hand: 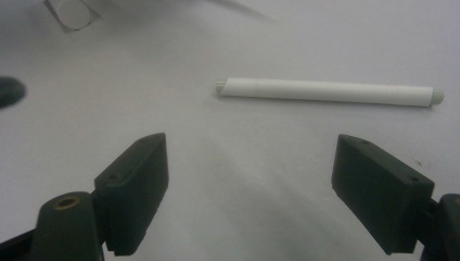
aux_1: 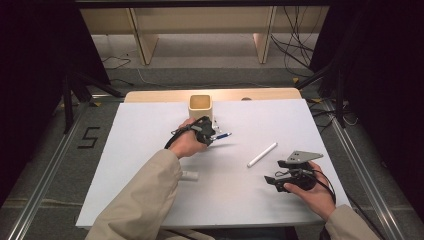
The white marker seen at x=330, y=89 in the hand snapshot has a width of 1.2 cm.
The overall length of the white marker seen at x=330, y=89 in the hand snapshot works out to 14.6 cm.
